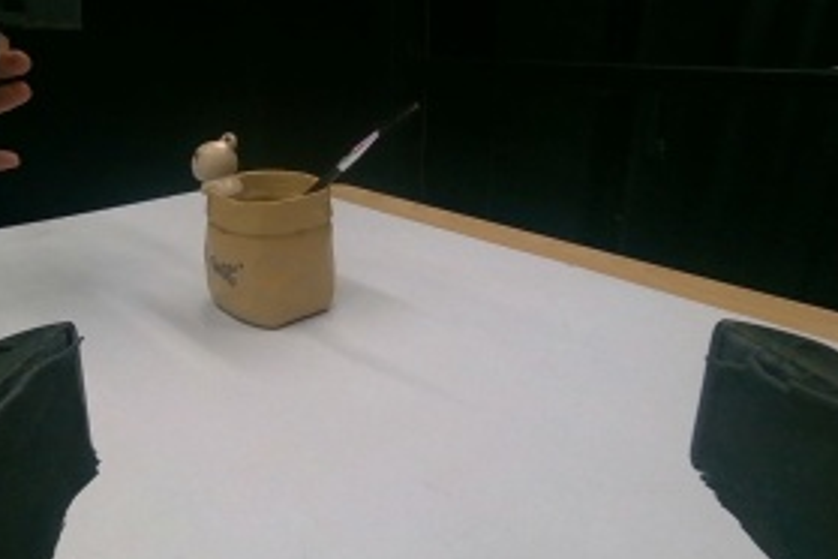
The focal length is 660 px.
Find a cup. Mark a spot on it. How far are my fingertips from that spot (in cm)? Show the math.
Where the fingertips would meet: pixel (380, 341), depth ≈ 11.2 cm
Cup: pixel (271, 247), depth ≈ 36.6 cm
Forward = object depth - fingertip depth = 36.6 - 11.2 = 25.4 cm
Right of the fingertips ≈ -4.1 cm
Down from the fingertips ≈ -3.7 cm
Straight-line distance = sqrt(forward^2 + right^2 + down^2) = sqrt(25.4^2 + (-4.1)^2 + (-3.7)^2) = 26.0 cm
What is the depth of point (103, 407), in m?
0.312
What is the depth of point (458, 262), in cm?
48.3
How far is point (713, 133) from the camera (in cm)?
146.6
